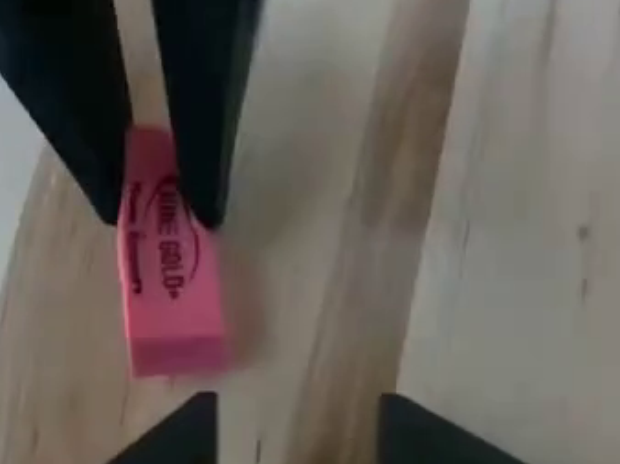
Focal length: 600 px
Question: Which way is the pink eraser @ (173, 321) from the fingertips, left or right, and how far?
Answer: Should be 0.025 m left.

